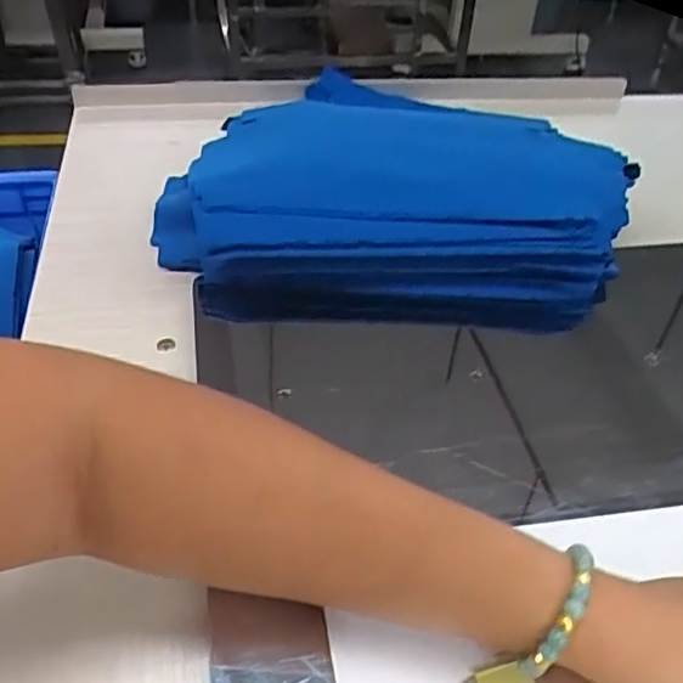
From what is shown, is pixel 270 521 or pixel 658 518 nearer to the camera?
pixel 270 521

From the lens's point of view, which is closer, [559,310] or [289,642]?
[289,642]

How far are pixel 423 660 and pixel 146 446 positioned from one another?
0.152 meters

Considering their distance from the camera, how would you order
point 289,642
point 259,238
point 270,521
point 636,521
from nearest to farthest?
point 270,521 → point 289,642 → point 636,521 → point 259,238

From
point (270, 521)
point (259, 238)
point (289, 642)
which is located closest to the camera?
point (270, 521)

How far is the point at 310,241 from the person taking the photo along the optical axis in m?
0.477

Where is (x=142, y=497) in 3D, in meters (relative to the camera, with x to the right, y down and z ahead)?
(-0.077, 0.060, 0.275)

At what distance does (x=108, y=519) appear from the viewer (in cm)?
27.7

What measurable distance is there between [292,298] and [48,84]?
7.808ft

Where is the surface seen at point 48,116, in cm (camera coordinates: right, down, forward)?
(-99.7, -76.6, 241.4)

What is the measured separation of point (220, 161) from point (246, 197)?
0.229 feet

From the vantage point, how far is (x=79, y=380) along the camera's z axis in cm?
29.2

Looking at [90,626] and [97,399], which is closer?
[97,399]

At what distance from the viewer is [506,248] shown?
0.486m

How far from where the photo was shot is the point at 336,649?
30.8 centimetres

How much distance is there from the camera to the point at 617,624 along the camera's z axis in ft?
0.899

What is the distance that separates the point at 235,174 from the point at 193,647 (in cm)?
32.9

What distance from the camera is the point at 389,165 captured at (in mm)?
513

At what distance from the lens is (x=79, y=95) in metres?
0.718

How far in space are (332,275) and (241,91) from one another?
13.79 inches

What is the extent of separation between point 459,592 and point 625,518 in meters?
0.147

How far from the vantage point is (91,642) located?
32.1 centimetres

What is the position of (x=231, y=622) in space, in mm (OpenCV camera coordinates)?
(-50, 127, 321)
